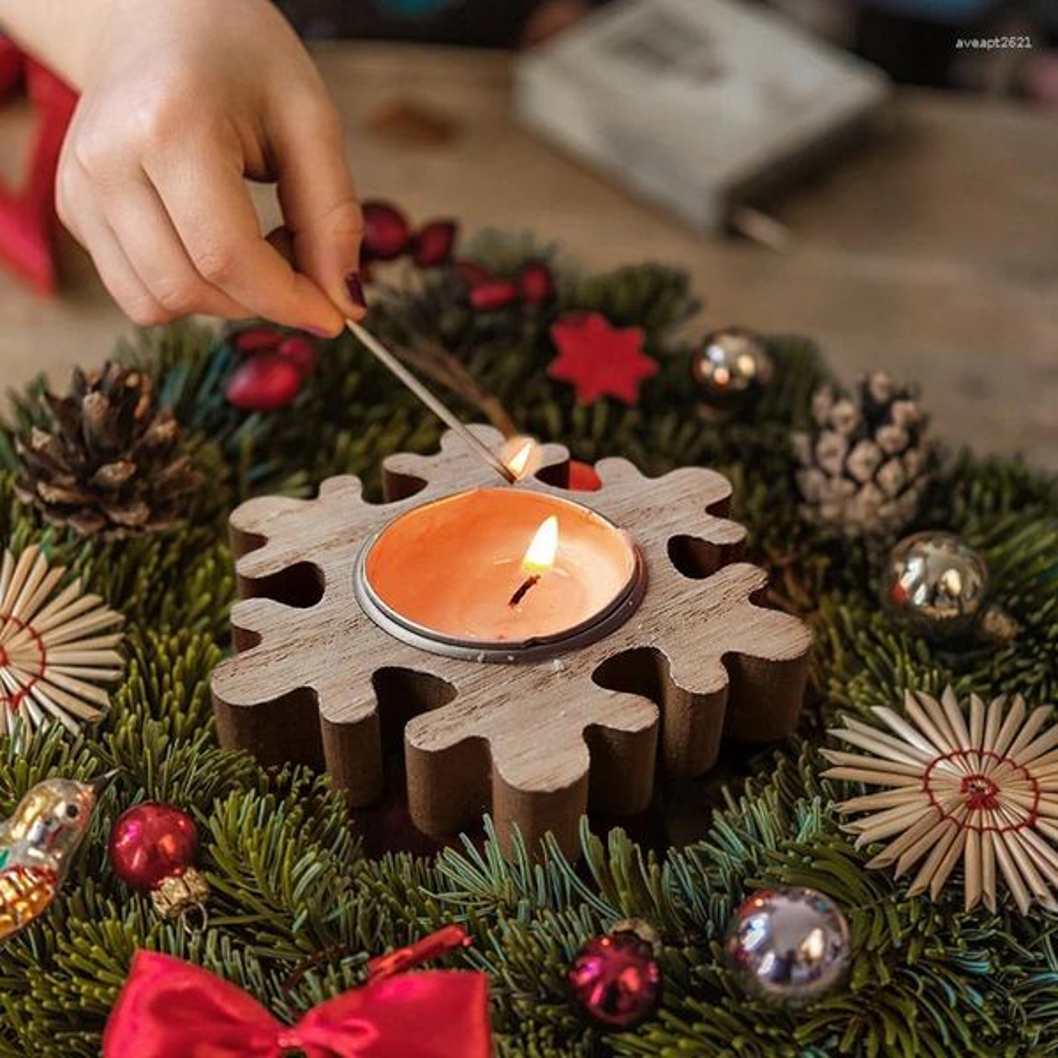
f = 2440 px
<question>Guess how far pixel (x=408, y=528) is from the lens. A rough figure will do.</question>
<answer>around 0.52 metres</answer>
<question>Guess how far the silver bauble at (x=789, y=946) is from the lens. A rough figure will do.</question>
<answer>around 0.46 metres</answer>
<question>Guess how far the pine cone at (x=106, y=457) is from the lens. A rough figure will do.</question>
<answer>around 0.56 metres</answer>
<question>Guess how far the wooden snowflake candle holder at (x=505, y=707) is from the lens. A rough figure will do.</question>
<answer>around 0.48 metres</answer>
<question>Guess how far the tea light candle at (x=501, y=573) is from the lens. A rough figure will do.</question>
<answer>around 0.52 metres</answer>
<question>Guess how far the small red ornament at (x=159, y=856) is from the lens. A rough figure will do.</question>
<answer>around 0.48 metres</answer>
